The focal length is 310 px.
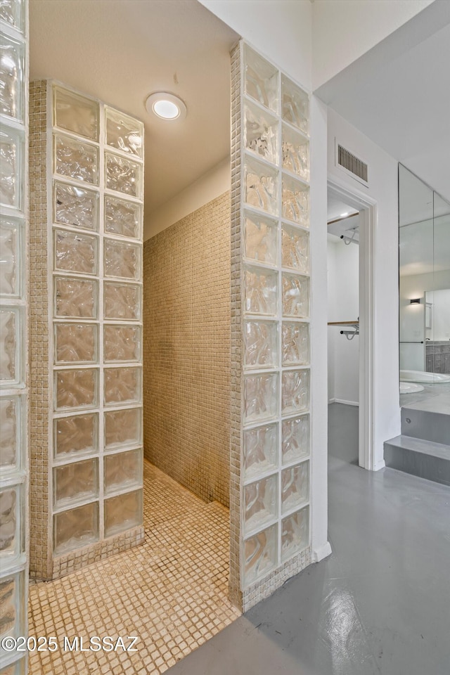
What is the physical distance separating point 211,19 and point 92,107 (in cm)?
74

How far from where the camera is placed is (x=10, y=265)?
2.59ft

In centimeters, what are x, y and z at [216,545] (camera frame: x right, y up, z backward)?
(-4, -110, -166)

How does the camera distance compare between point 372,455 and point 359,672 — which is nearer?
point 359,672

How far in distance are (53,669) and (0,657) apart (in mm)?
423

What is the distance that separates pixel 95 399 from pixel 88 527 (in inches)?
25.0

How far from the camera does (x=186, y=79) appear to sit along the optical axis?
142cm

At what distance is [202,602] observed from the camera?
1274 mm

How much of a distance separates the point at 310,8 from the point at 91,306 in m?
1.75

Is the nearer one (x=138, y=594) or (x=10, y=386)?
(x=10, y=386)

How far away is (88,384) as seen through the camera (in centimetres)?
157

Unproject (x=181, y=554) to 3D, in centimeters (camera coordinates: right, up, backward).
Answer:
(-22, -110, -159)

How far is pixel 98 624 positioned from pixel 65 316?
4.13 ft

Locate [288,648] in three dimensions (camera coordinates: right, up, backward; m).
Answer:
(0.22, -1.07, -1.08)

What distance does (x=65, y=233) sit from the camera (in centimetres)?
150

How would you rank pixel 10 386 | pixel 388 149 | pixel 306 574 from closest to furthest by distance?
pixel 10 386
pixel 306 574
pixel 388 149

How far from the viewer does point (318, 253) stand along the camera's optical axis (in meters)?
1.52

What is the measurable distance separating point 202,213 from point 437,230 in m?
2.56

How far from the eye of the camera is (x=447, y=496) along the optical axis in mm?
2121

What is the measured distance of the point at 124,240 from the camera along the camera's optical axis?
65.8 inches

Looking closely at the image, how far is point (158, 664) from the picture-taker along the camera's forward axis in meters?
1.03

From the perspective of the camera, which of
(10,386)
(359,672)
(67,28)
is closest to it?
(10,386)

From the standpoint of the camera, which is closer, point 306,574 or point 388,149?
point 306,574
